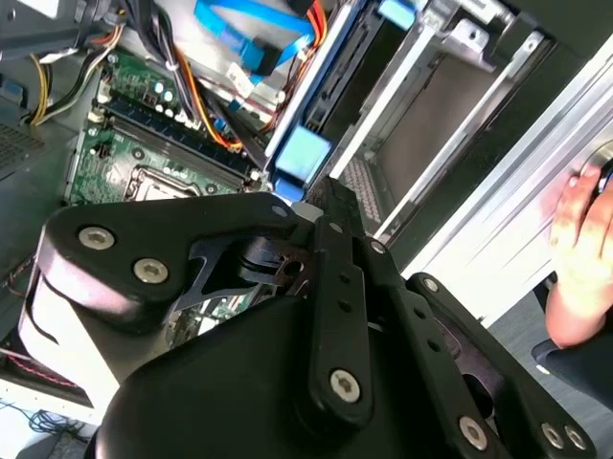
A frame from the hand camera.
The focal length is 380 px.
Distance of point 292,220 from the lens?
11.8 centimetres
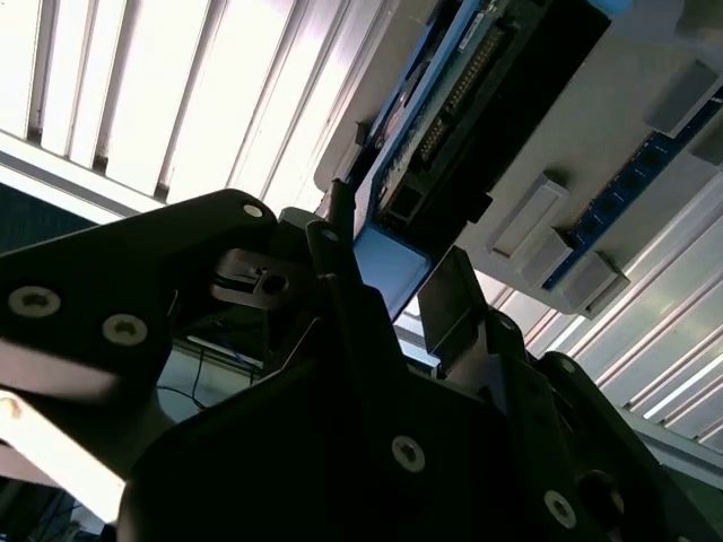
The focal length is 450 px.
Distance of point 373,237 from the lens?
12.4 centimetres
